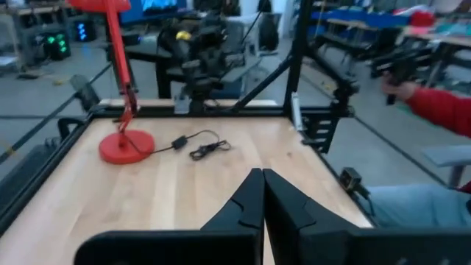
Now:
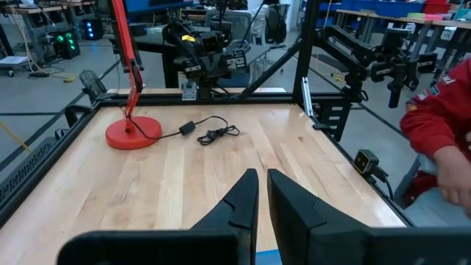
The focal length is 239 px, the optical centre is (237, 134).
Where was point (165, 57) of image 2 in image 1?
[158, 66]
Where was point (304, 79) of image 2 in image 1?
[294, 94]
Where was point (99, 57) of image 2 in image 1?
[90, 60]
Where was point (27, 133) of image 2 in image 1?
[15, 138]
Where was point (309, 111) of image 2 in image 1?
[298, 126]
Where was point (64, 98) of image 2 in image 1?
[53, 101]
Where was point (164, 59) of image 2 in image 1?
[157, 69]
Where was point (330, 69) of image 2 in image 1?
[321, 77]
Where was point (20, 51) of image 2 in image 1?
[8, 52]
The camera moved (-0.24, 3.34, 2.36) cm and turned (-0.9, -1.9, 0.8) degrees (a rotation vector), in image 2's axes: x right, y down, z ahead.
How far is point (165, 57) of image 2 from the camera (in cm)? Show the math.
Match in image 1: (158, 66)
Lens distortion: small
Corrected for the turn = (158, 66) rotated by (0.9, 1.9, -0.8) degrees = (165, 64)
Parallax in y = 64 - 57 = 7 px, too small to triangulate
Depth ≈ 119.5 cm
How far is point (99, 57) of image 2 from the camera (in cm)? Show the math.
Match in image 1: (90, 60)
Lens distortion: small
Corrected for the turn = (90, 60) rotated by (0.9, 1.9, -0.8) degrees = (99, 59)
Parallax in y = 59 - 57 = 2 px, too small to triangulate
Depth ≈ 466.5 cm
